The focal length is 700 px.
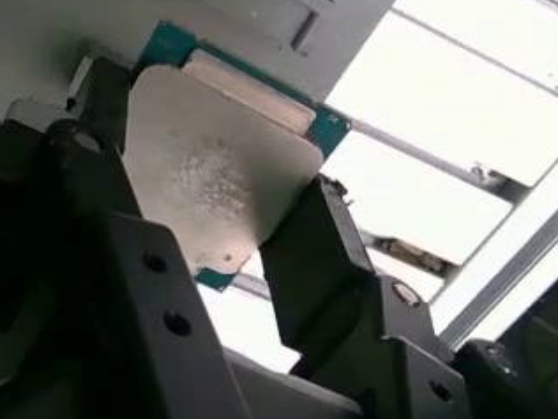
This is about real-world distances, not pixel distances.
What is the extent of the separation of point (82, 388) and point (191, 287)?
0.061 ft

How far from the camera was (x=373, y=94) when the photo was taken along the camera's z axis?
0.237 meters

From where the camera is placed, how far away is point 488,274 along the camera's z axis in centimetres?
28.4

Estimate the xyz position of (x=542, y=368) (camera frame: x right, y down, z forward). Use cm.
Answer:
(51.8, 31.6, 150.5)

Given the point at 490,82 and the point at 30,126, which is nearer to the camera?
the point at 30,126

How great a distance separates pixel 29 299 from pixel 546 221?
22.2cm

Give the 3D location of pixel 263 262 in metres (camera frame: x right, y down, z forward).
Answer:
(-0.004, 0.011, 0.154)

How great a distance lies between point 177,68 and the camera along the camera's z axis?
0.132 metres

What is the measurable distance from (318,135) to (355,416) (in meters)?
0.066

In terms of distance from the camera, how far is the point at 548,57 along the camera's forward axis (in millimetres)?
237

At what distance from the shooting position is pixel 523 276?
28.7 centimetres

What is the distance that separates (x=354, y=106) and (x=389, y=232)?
5.5 cm

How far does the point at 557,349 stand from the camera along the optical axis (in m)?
1.472

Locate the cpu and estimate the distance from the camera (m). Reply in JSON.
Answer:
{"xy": [214, 170], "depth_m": 0.143}

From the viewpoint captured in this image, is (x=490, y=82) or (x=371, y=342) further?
(x=490, y=82)

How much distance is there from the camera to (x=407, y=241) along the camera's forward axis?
0.895ft

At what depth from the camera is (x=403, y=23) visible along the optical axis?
0.224 metres

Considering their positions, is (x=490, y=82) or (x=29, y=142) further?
(x=490, y=82)
